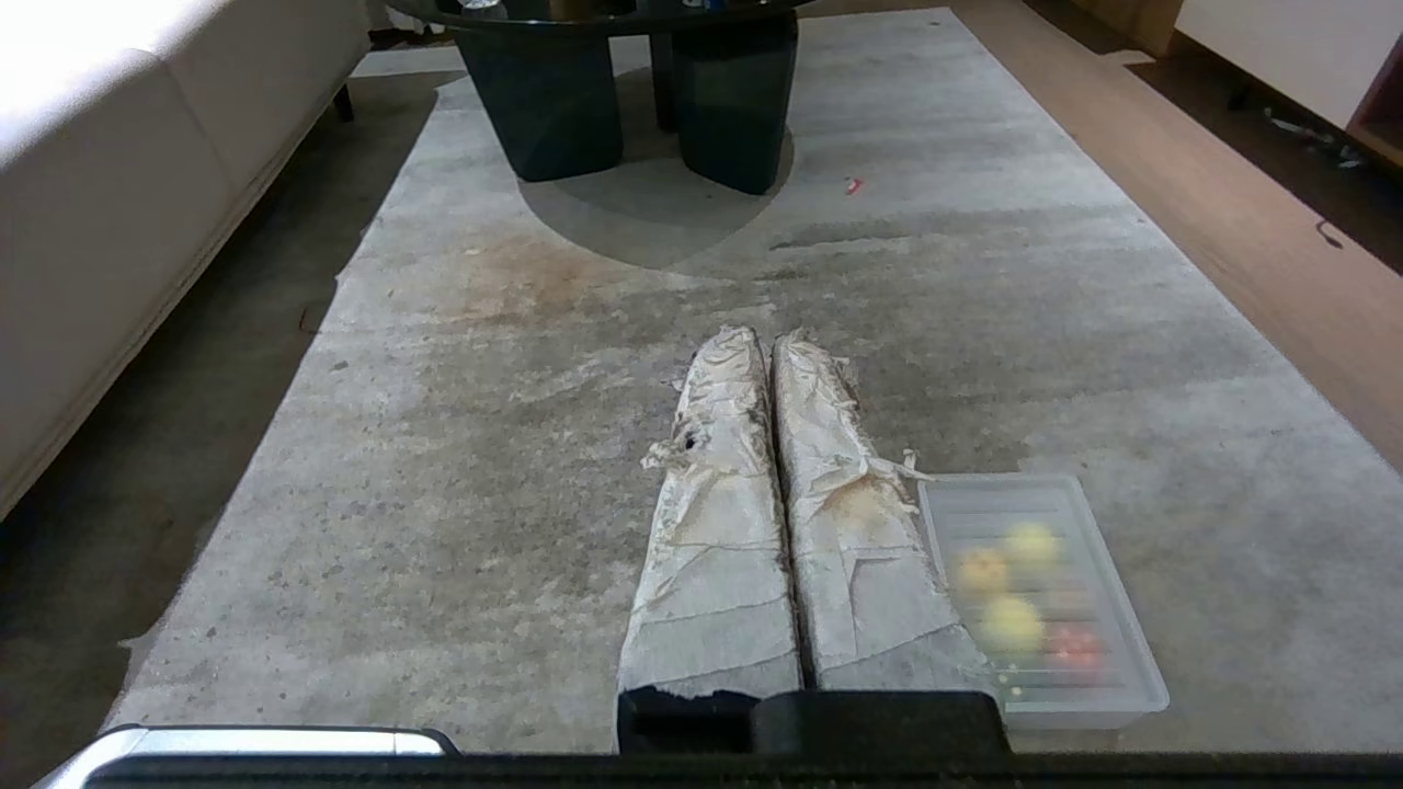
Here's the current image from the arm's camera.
[request] Is the breadth of the dice smaller than 100 mm? Answer yes or no.
[reply] yes
[request] What's the range from the camera to the dice in mm? Number only.
[reply] 703
